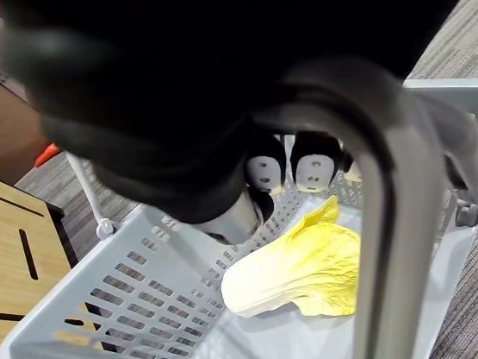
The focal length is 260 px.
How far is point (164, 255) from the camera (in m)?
0.265
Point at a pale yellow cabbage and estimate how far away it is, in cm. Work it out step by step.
Location: (298, 275)
Endpoints: (273, 240), (322, 315)
Apparent size = sqrt((322 - 273)^2 + (315 - 240)^2) = 90 px
Physical size ≈ 10.2 cm
Depth = focal length * physical size / apparent size = 260 * 10.2 / 90 = 29.5 cm
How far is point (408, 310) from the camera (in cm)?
7.1
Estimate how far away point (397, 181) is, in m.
0.057
